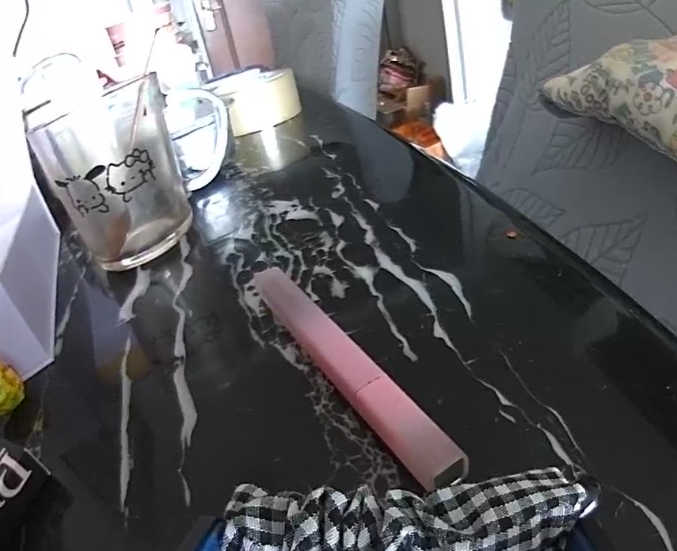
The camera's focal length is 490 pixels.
- In this picture, how far from the camera is the point at (567, 4), in centimeters? Round it. Reply in plain English.
- About 39 cm.
- Which sits further from the lens, the point at (78, 124) or the point at (323, 200)? Reply in plain English.
- The point at (323, 200), it's more distant.
- Estimate depth: the point at (370, 505). Give it in centimeters. Round it. Reply in plain English.
- 10 cm or so.
